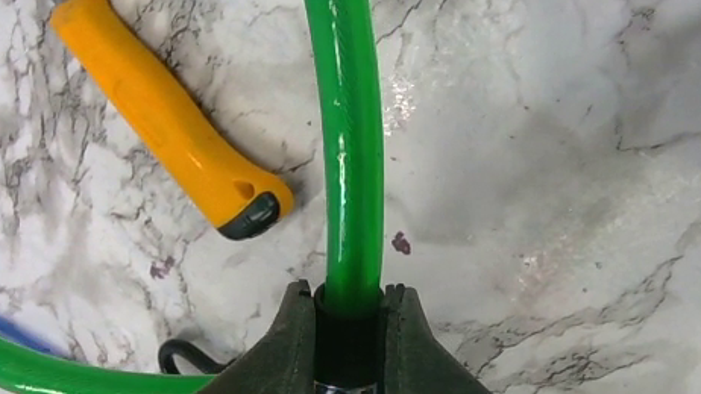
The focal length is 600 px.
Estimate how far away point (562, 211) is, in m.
0.197
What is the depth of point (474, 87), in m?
0.191
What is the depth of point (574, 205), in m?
0.194
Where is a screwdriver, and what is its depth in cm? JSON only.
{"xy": [240, 197], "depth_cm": 22.8}
